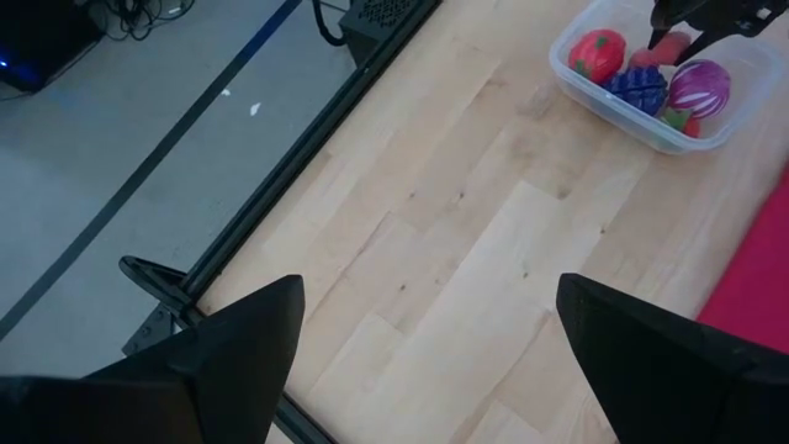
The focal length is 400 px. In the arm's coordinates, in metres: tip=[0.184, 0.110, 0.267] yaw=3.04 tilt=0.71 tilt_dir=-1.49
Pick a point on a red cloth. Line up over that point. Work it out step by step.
Red cloth: pixel (746, 308)
Spot straight below the gripper: (457, 349)
Error right in the image ≈ 0.241 m
Error up in the image ≈ 0.028 m
Image right, in the arm's axes = (cos(yaw), sin(yaw)) = (cos(3.04), sin(3.04)) = (-0.995, 0.101)
Image up, in the arm's axes = (-sin(yaw), cos(yaw)) = (-0.101, -0.995)
Move = error right * image right + error up * image up = 0.241 * (-0.995, 0.101) + 0.028 * (-0.101, -0.995) = (-0.243, -0.004) m
Target = tip + move = (0.184, 0.110) + (-0.243, -0.004) = (-0.059, 0.106) m
Length of the move = sqrt((-0.243)^2 + (-0.004)^2) = 0.243 m
Lined up before the move (within 0.02 m)? 0.243 >= 0.02, so no
